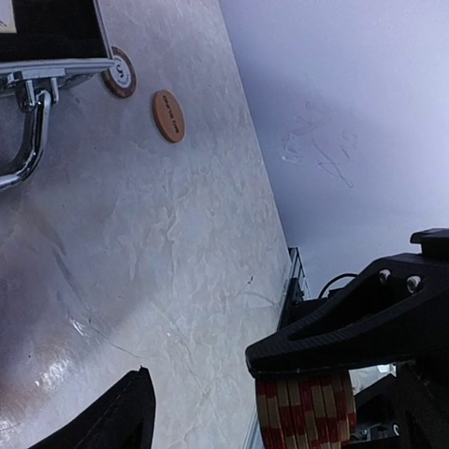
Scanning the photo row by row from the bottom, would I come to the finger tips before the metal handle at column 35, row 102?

yes

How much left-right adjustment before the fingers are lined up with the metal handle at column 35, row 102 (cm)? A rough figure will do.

9 centimetres left

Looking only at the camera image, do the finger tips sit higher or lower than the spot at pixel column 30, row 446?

higher

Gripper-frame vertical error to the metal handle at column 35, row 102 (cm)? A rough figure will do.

9 centimetres up

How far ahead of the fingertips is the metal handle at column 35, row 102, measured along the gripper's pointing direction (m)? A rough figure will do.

0.05 metres

